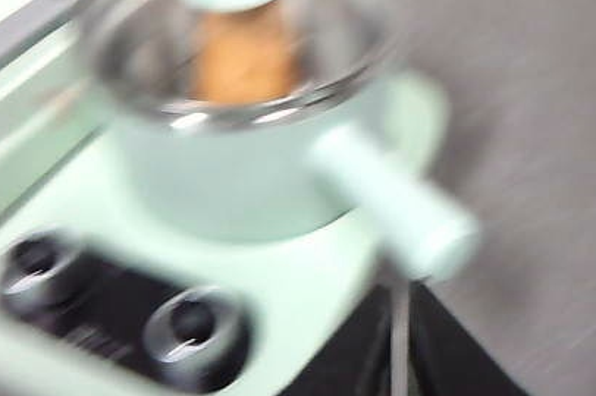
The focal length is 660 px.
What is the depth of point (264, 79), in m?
0.320
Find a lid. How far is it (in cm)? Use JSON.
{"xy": [253, 18], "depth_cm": 31.9}
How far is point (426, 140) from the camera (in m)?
0.402
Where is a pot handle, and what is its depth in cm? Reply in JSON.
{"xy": [432, 233], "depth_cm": 26.7}
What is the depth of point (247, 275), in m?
0.328
